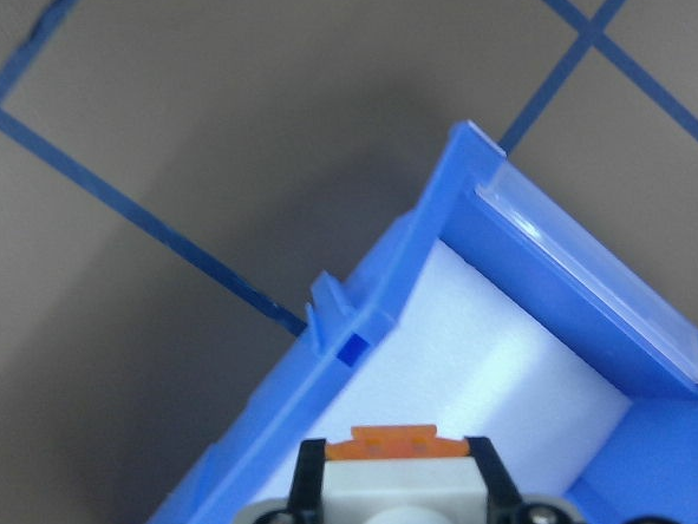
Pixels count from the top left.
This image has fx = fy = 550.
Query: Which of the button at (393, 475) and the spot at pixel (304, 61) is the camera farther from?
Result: spot at pixel (304, 61)
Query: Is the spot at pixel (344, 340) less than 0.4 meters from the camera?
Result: yes
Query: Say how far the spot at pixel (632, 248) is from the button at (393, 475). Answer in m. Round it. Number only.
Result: 0.26
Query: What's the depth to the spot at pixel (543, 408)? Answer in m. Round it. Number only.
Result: 0.32
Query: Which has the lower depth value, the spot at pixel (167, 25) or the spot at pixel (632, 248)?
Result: spot at pixel (167, 25)
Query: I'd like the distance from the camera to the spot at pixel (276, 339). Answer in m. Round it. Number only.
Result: 0.32
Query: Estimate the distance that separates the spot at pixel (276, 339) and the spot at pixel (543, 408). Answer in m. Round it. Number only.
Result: 0.16
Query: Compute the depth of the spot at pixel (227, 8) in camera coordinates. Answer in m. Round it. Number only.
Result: 0.29
